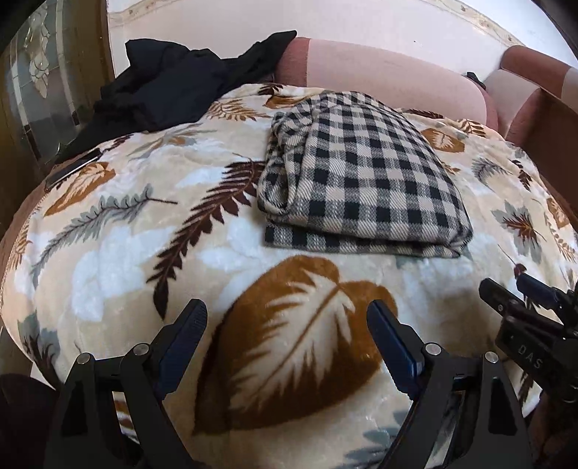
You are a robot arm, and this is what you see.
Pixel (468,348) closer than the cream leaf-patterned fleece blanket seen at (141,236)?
yes

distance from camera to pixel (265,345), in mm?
I'd say 134 mm.

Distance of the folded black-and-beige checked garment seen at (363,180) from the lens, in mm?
182 mm or so.

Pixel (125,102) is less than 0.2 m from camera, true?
no

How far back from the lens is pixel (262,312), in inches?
The depth is 5.9 in.

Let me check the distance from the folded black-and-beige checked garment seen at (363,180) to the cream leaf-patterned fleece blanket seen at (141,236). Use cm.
Best guess: 21.1 cm.

